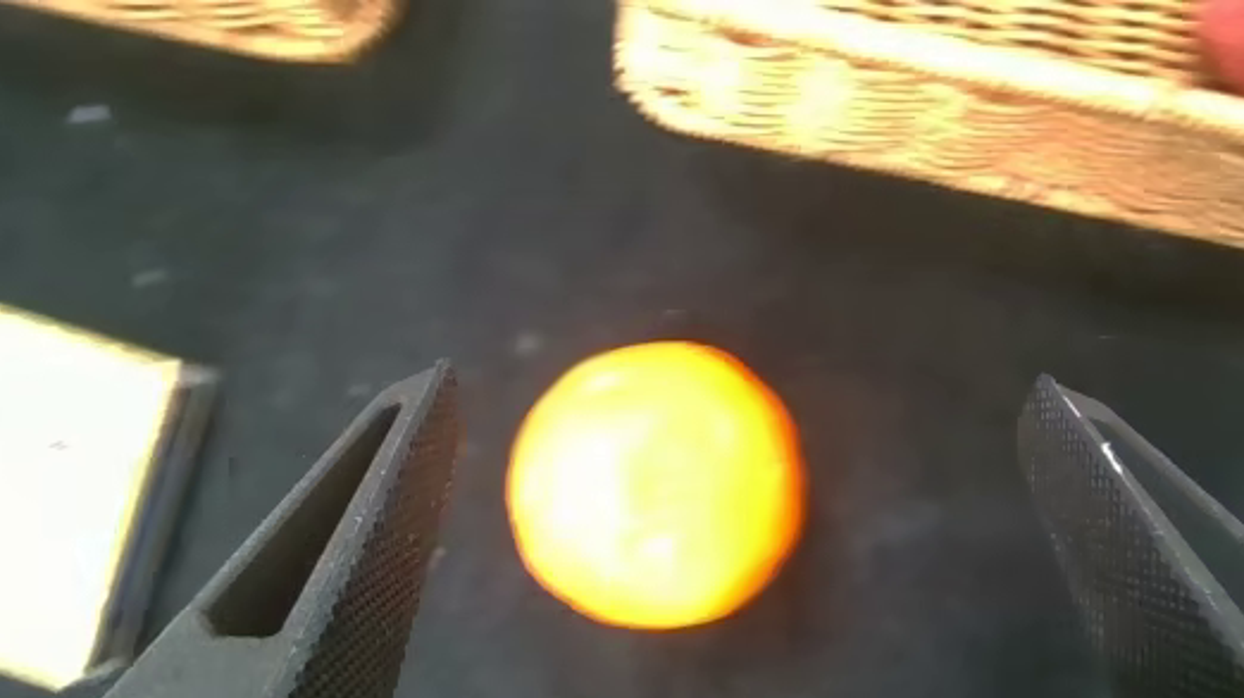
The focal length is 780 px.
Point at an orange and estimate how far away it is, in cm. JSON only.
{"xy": [656, 484], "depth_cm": 16.7}
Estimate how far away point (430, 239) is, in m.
0.239
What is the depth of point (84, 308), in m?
0.240
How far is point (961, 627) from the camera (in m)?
0.231
